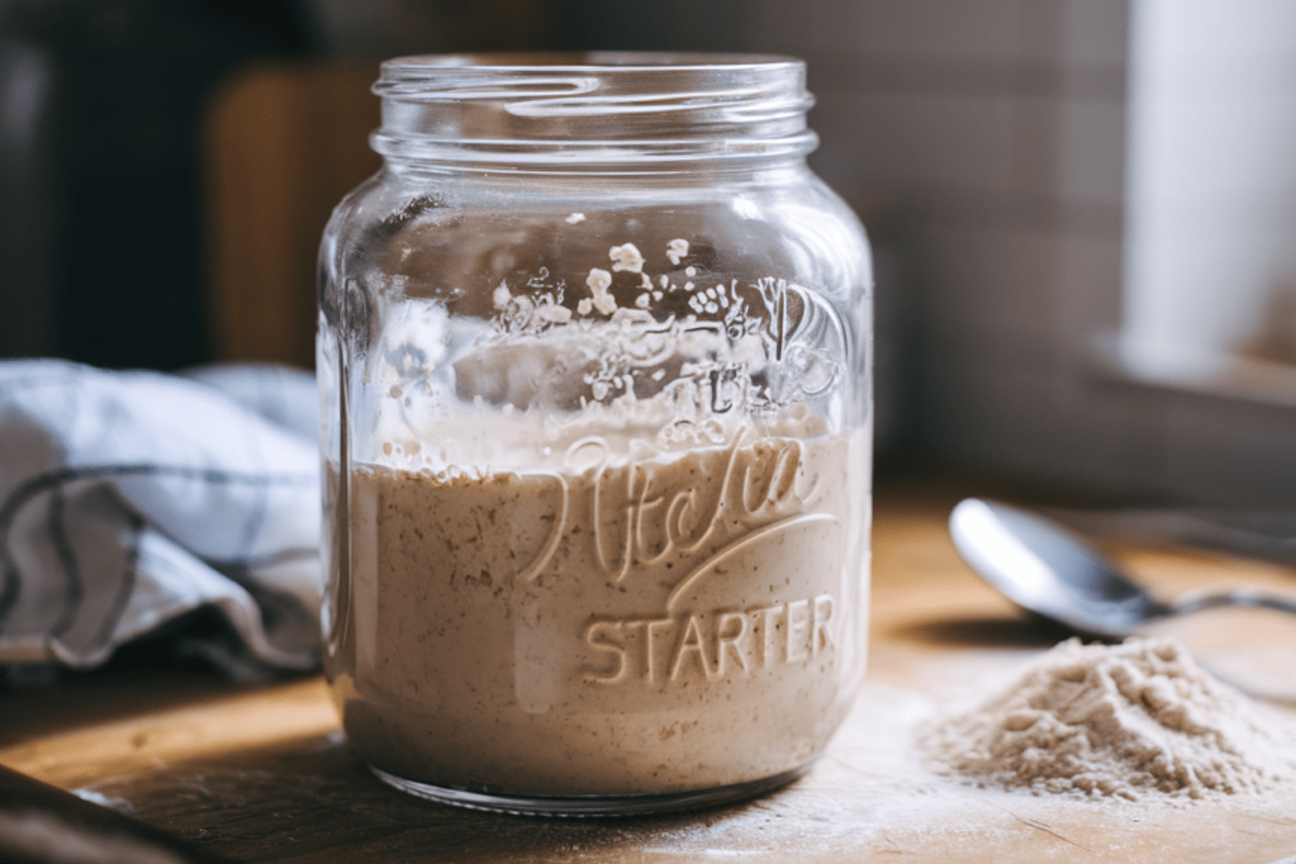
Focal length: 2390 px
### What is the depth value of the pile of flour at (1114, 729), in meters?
About 0.46 meters

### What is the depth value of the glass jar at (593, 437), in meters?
About 0.44 meters

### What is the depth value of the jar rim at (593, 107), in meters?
About 0.44 meters

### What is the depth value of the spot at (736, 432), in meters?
About 0.44 meters

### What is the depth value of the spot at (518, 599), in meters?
About 0.43 meters

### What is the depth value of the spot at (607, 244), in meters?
About 0.44 meters

